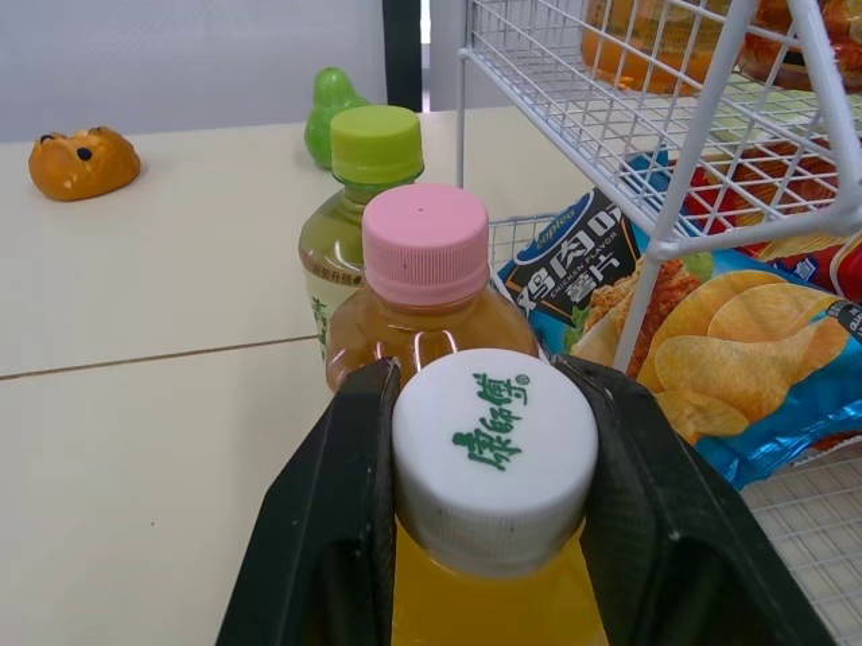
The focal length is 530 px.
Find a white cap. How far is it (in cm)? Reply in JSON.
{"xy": [494, 440], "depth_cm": 7.4}
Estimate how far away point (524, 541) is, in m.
0.069
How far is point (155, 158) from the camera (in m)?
0.523
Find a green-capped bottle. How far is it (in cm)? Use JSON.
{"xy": [375, 137], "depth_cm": 16.4}
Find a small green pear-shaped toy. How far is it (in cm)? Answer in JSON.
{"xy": [337, 94], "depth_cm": 47.3}
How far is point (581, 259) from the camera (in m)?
0.236
